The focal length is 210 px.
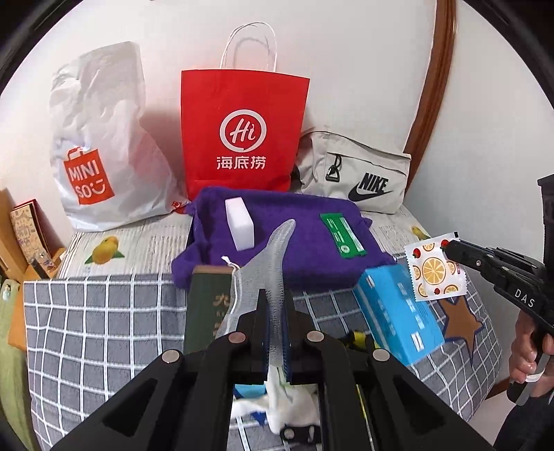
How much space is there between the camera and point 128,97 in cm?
20.1

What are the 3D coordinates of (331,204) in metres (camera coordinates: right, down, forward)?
(0.131, -0.082, 0.462)

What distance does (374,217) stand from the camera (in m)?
0.503

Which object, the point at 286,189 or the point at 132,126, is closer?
the point at 132,126

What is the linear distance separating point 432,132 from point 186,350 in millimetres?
882

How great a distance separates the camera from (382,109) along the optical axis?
50.1cm

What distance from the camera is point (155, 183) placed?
33.1cm

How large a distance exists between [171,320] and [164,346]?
38 millimetres

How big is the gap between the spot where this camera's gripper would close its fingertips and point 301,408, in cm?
16.1

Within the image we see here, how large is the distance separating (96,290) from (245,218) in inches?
10.24

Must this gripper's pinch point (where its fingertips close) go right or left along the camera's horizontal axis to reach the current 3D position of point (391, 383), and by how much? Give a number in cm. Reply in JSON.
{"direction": "right", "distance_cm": 3.9}

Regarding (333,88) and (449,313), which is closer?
(449,313)

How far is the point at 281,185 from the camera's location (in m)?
0.456

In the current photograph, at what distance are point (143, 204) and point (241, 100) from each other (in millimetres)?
253

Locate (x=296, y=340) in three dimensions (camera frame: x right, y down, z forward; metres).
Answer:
(0.009, 0.040, 0.079)

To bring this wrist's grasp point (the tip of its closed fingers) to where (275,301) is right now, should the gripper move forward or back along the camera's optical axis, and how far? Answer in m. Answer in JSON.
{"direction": "back", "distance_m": 0.018}

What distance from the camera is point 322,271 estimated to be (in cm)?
29.8

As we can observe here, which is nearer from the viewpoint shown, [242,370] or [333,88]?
[242,370]

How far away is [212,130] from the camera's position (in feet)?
1.100

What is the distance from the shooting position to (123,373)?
0.574 feet

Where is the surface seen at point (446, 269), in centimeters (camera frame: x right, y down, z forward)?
(17.1, 2.8, 15.8)

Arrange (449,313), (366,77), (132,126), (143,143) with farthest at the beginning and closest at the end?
(366,77) → (449,313) → (143,143) → (132,126)

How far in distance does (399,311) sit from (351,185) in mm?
308

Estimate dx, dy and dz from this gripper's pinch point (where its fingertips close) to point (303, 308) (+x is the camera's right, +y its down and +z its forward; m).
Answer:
(0.044, 0.062, 0.163)

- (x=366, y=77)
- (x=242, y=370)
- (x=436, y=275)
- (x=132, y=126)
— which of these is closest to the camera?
(x=242, y=370)

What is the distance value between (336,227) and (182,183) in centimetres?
33.8

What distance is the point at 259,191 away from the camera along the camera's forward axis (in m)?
0.431
